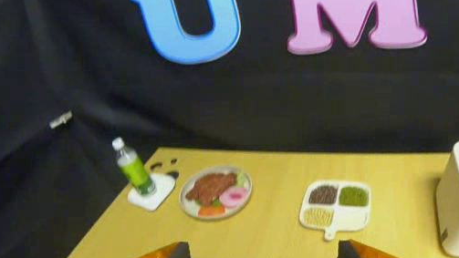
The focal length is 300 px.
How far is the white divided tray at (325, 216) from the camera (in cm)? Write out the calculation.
Real size ~ 16.1 cm
Opposite edges: (300, 210), (370, 210)
Size in pixels = 370 - 300 = 70 px
Distance = focal length * real size / size in pixels = 300 * 16.1 / 70 = 69.0 cm
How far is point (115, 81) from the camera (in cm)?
96.8
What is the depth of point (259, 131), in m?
0.958
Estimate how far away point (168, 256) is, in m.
0.125
